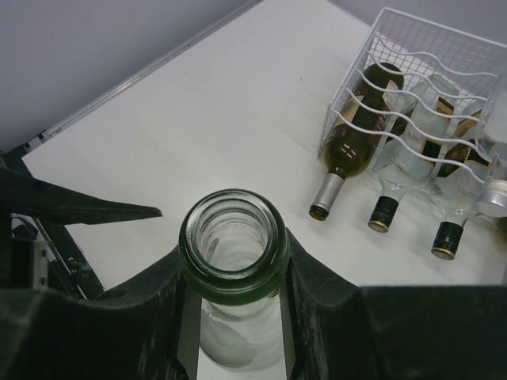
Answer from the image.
- Which half of the photo, left or right, would you crop off to get rid of the bottle at (349, 148)?
- right
- If you faced the camera, which of your ears, right or left, would be nearer to the dark cap at (386, 206)?
- left
